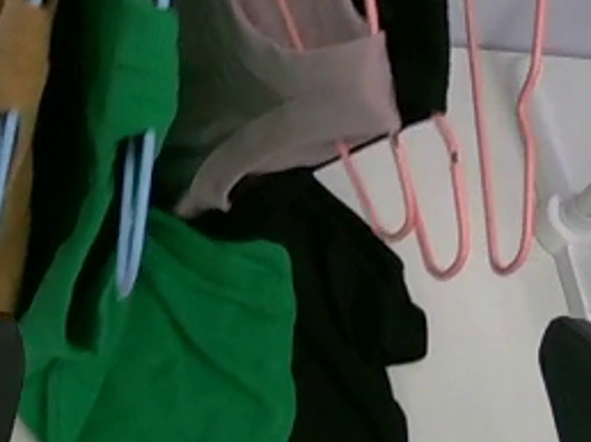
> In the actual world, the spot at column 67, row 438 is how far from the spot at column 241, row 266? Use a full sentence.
The spot at column 241, row 266 lies at a distance from the spot at column 67, row 438 of about 157 mm.
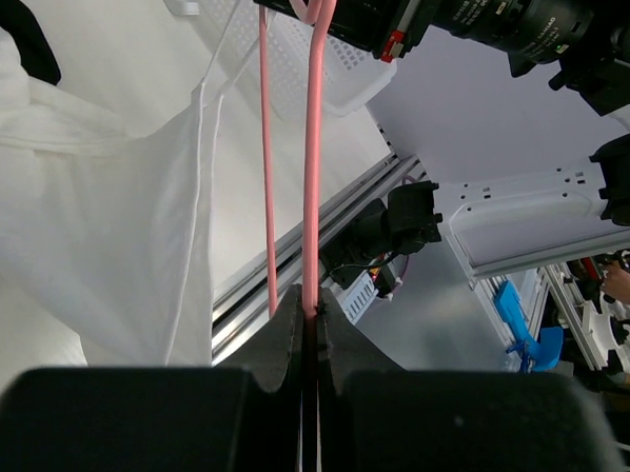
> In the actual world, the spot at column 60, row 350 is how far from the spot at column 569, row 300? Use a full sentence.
The spot at column 569, row 300 lies at a distance from the spot at column 60, row 350 of about 1331 mm.
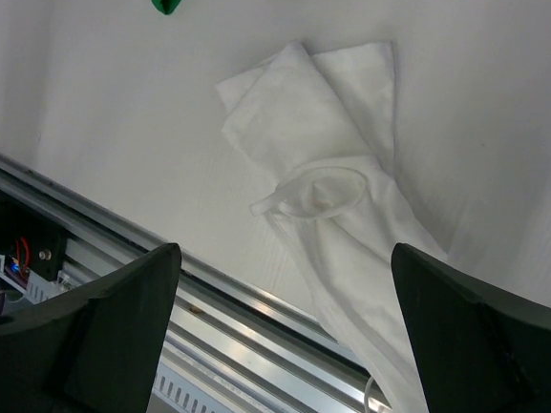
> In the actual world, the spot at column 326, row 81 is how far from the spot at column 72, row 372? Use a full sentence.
The spot at column 72, row 372 lies at a distance from the spot at column 326, row 81 of about 256 mm.
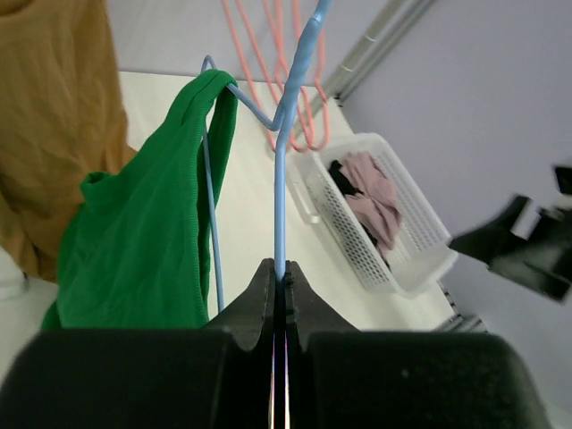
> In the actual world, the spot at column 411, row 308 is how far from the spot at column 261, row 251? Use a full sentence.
The spot at column 261, row 251 lies at a distance from the spot at column 411, row 308 of about 383 mm.
